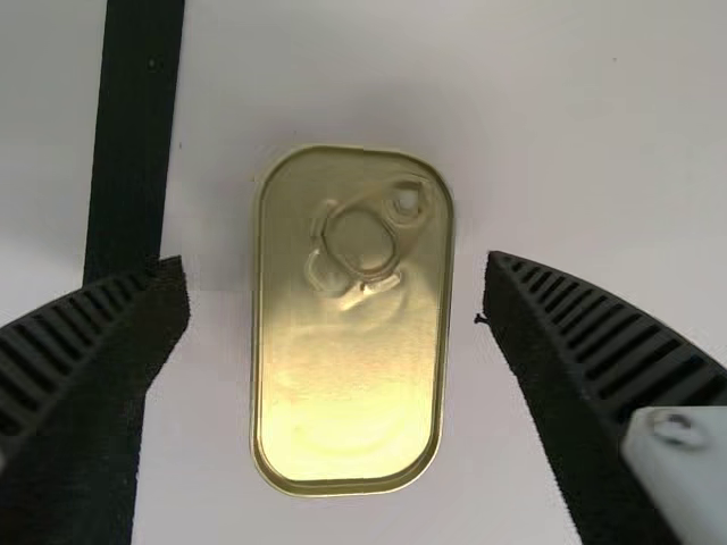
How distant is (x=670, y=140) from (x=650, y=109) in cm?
1.6

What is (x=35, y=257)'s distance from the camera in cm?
15.1

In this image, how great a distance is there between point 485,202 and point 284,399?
106 millimetres

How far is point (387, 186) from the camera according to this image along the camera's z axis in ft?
0.47

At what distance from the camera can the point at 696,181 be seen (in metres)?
0.19

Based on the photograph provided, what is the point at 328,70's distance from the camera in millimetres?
161

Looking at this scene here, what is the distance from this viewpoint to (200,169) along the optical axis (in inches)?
6.18

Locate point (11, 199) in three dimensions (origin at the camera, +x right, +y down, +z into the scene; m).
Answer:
(-0.119, -0.025, 0.149)

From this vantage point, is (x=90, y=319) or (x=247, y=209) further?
(x=247, y=209)

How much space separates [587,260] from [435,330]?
0.247ft

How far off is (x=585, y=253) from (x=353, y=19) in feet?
0.42

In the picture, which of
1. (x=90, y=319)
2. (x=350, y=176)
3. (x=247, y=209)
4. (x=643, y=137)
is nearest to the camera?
(x=90, y=319)

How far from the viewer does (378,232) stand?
0.14m

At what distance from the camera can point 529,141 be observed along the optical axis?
0.18 meters

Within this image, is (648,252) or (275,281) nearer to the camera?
(275,281)

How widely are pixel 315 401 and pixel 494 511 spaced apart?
100mm

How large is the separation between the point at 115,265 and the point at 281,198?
0.07 meters

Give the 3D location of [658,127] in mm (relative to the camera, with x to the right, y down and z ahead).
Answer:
(123, -60, 184)

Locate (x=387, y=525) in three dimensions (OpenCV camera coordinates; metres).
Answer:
(0.010, 0.105, 0.184)

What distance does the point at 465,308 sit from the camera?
17.8 cm

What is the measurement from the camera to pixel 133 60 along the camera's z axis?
0.492 feet

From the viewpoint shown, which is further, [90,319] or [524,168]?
[524,168]

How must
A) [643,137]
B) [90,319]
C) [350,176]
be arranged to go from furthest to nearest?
[643,137], [350,176], [90,319]
